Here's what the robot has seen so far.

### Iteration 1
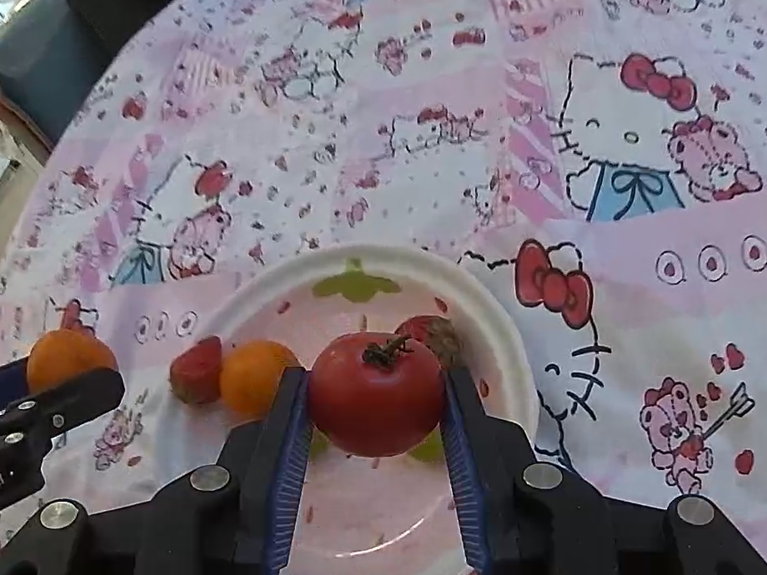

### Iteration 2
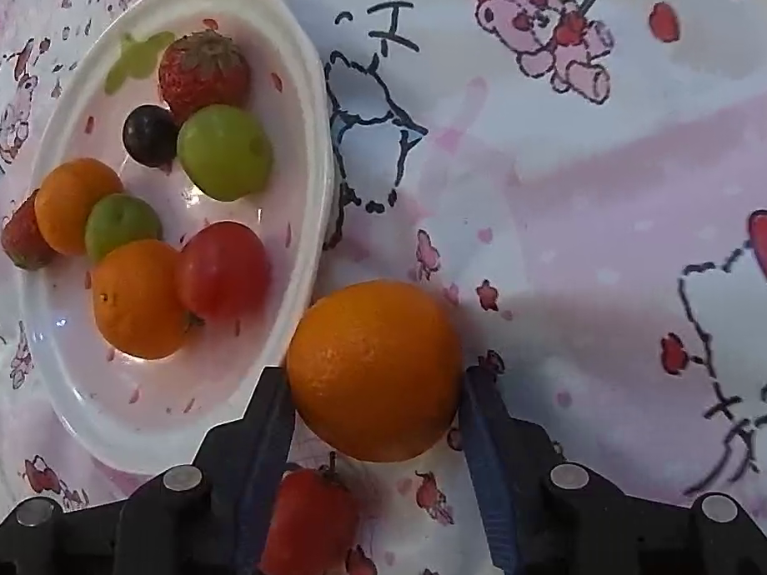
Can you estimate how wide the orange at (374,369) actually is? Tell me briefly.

Probably around 4.0 centimeters.

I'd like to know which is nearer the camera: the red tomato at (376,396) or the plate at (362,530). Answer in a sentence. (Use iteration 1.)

The red tomato is in front.

